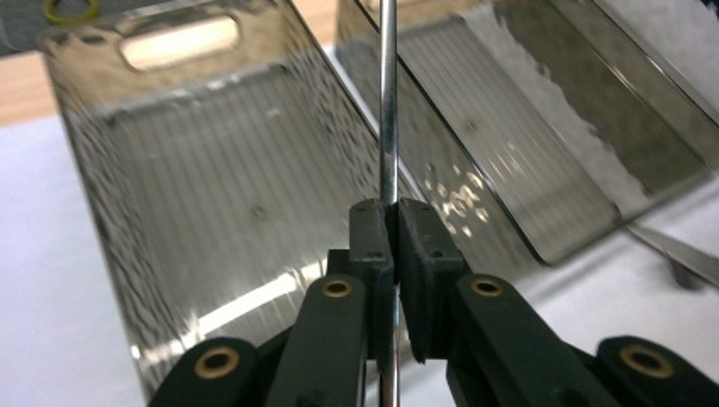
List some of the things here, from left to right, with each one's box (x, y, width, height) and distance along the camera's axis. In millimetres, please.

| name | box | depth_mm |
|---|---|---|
| clear plastic tray | [41, 0, 337, 393] | 284 |
| clear plastic tray | [337, 0, 382, 263] | 316 |

